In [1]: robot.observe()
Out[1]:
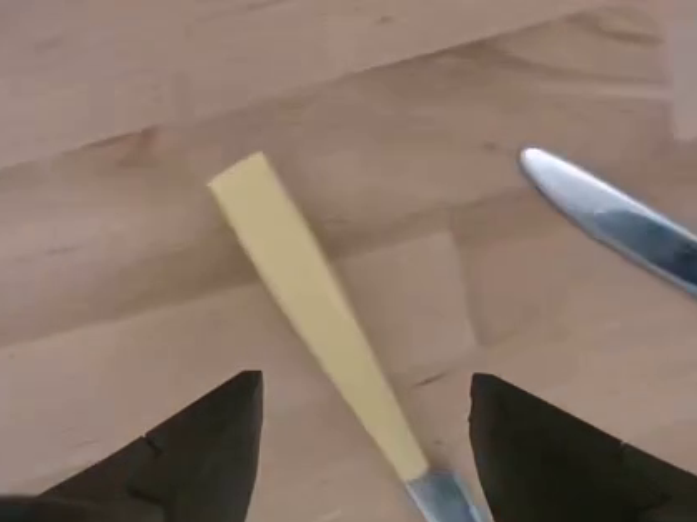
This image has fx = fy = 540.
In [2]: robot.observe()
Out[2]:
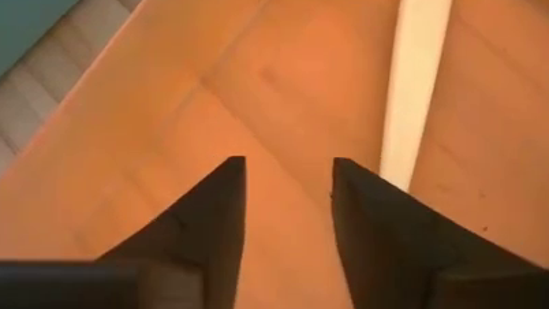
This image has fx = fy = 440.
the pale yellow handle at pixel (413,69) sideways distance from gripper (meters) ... 0.052 to the right
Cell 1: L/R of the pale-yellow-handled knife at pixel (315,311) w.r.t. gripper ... left
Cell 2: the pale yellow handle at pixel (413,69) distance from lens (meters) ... 0.173
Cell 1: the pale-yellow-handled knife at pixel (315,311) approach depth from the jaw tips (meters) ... 0.051
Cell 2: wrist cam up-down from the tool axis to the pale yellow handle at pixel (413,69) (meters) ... 0.006 up
